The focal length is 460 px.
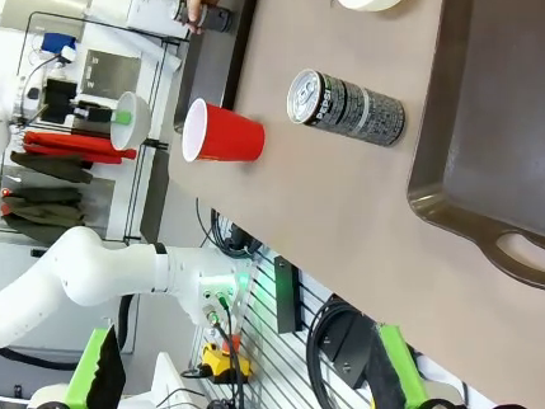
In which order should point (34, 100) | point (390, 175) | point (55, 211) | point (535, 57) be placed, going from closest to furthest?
point (535, 57), point (390, 175), point (34, 100), point (55, 211)

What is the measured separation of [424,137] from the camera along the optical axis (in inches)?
15.60

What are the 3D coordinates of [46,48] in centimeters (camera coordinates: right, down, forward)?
(-197.4, -138.4, 356.9)

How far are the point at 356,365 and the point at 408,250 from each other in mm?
297

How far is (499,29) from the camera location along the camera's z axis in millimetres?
349

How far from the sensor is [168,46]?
4.04 meters

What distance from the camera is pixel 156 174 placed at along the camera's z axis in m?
4.32

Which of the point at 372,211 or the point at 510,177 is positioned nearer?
the point at 510,177

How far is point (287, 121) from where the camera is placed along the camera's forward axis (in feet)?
2.15

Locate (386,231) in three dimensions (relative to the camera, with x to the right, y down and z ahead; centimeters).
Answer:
(11.7, 2.8, 46.1)

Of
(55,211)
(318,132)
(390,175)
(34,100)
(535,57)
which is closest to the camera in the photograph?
(535,57)

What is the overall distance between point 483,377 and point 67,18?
4179 millimetres

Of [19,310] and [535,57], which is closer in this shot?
[535,57]

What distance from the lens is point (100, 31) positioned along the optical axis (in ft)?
12.28

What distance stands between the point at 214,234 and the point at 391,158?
673mm

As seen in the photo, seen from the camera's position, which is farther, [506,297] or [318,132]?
[318,132]

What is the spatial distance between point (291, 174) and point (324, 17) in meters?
0.23

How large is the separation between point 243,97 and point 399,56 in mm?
381

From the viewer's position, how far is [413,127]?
0.44m

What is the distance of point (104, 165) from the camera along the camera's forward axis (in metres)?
4.19

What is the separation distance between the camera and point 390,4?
1.466 feet

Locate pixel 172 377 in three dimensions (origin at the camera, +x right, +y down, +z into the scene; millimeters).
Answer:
(-265, 468, 1162)

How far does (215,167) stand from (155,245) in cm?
24.8
